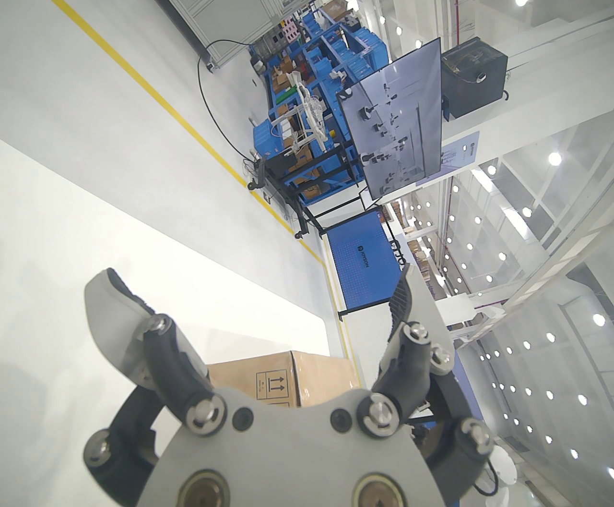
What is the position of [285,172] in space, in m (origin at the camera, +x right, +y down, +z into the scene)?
(-0.091, -1.001, 2.686)

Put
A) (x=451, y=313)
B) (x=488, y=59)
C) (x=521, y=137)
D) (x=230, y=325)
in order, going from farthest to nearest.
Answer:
(x=451, y=313) > (x=521, y=137) > (x=488, y=59) > (x=230, y=325)

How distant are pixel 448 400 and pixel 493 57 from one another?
12.865 feet

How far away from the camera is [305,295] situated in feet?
8.418

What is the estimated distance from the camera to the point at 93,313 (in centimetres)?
7.8

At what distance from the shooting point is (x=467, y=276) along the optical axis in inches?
223.79

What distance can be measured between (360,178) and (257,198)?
1.292 metres

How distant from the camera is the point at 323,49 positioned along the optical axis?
408.0 cm

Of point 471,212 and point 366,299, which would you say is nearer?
point 366,299

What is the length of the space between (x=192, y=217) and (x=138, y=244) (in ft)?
3.854

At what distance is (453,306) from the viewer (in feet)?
16.639

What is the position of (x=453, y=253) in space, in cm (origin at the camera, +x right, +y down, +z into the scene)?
(419.3, -11.4, 588.8)

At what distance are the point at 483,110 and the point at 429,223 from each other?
3197mm

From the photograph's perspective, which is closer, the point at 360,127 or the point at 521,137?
the point at 360,127

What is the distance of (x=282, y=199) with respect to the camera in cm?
299.3

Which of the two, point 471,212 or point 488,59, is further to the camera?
point 471,212

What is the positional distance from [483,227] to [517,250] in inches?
32.24

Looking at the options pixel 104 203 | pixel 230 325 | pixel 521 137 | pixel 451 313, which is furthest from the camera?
pixel 451 313

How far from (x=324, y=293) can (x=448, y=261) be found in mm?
4520

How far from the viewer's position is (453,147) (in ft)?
9.763

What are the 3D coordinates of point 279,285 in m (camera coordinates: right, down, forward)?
(-0.124, 0.254, 2.108)

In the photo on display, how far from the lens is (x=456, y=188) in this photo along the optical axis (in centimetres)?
516.1

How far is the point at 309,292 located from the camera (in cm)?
270.4
